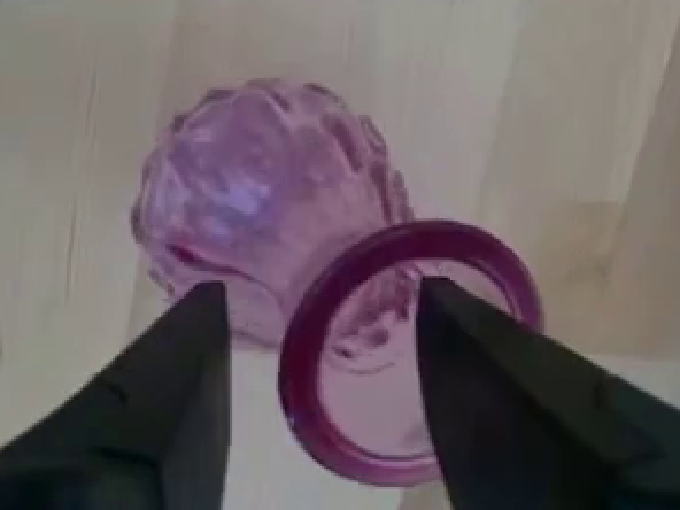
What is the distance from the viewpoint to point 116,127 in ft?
0.611

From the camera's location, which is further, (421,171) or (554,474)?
(421,171)

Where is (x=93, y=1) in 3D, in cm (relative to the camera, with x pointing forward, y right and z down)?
(17.5, -6.1, -6.3)

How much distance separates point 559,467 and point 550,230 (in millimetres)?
167

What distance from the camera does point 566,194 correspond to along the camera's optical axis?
0.748ft

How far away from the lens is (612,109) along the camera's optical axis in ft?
0.732

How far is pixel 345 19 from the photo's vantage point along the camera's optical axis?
0.194 metres

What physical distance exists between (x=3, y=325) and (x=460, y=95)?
0.461 feet

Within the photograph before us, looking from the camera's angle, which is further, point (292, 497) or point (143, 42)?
point (292, 497)

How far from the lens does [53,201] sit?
0.188m

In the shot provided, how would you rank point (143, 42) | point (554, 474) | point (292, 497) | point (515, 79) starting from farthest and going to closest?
point (292, 497)
point (515, 79)
point (143, 42)
point (554, 474)

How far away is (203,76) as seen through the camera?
0.188m

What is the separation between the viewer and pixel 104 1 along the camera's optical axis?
0.175 meters

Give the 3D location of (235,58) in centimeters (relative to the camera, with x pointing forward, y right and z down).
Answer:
(18.9, -2.7, -5.1)

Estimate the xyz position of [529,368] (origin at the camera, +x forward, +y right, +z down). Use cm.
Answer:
(8.0, 1.9, 1.1)

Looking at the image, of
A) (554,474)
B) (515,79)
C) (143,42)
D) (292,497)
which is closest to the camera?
(554,474)

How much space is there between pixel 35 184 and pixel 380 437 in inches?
4.74

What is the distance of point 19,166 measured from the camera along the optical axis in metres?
0.182

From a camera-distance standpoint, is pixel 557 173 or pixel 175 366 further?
pixel 557 173

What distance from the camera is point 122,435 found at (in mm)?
63

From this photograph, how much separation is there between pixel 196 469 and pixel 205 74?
0.134 metres

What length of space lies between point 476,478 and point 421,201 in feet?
0.439
